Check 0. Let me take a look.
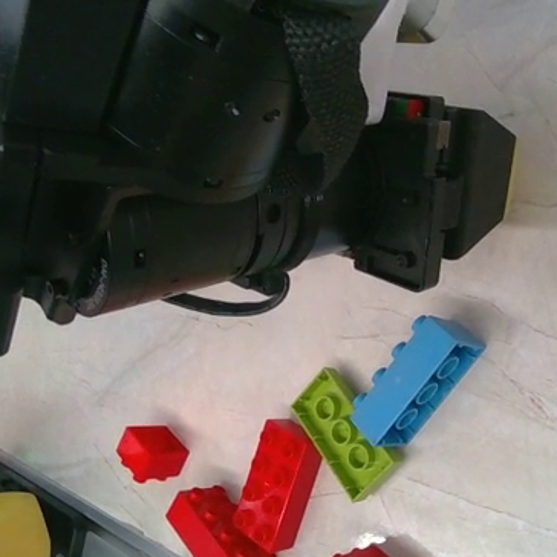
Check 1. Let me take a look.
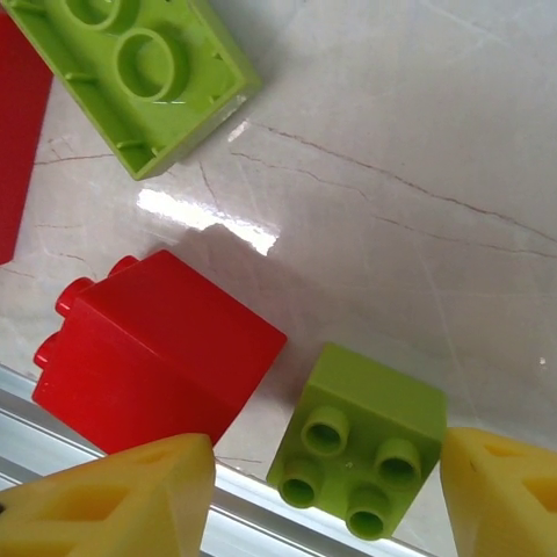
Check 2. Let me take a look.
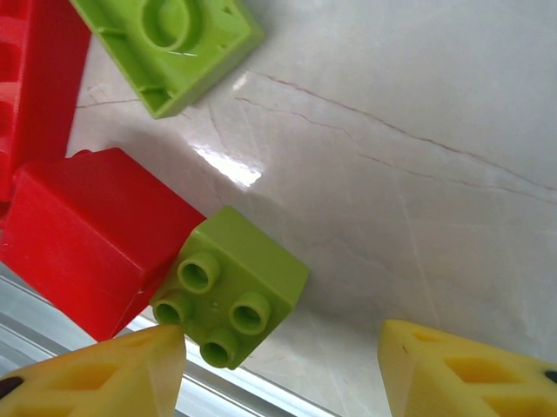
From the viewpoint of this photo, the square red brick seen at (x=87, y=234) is 79 millimeters away.
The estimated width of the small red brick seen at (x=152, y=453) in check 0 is 44 millimeters.
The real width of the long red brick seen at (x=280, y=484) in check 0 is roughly 35 millimeters.
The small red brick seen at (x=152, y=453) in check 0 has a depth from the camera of 370 millimeters.
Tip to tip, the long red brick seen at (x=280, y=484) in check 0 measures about 66 millimeters.
